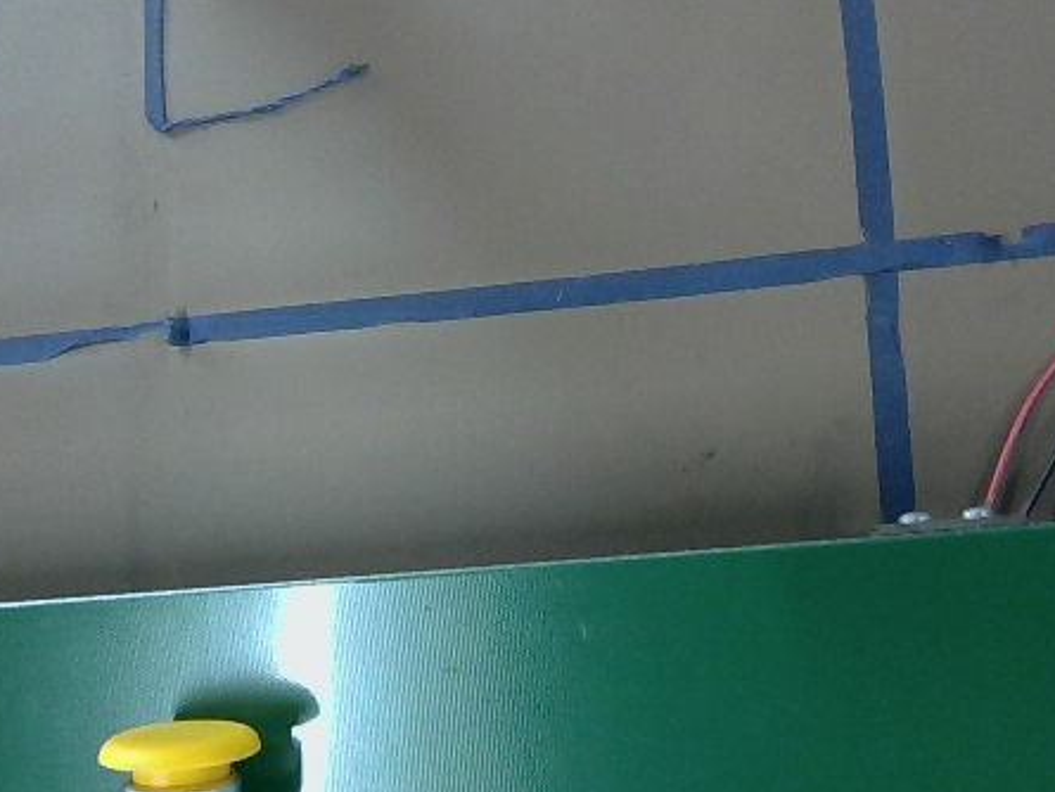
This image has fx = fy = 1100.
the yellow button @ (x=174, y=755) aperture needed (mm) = 19
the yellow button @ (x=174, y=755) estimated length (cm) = 4
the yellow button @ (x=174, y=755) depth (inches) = 11
